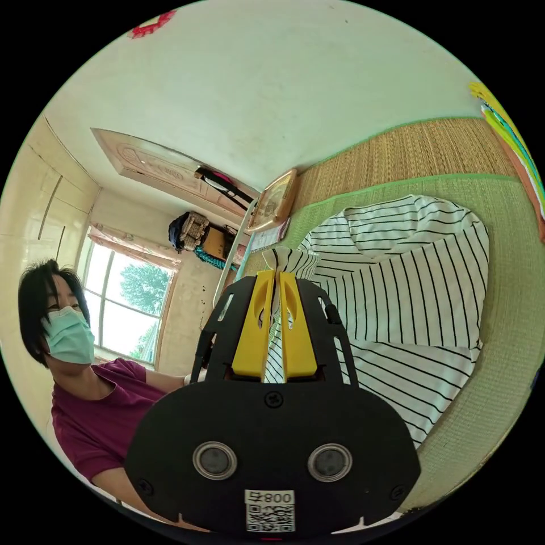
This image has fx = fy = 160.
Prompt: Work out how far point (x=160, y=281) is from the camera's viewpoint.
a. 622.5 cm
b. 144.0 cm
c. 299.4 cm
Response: c

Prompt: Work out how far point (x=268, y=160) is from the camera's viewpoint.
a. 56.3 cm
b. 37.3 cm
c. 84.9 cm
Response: c

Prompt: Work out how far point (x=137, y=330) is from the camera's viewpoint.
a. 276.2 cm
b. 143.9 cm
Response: a

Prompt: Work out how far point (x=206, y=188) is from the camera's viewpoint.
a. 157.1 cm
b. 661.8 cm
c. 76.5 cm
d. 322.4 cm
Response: a

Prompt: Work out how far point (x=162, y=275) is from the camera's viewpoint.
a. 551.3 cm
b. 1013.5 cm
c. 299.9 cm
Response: c

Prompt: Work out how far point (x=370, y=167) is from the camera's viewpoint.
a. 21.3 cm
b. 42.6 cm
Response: b

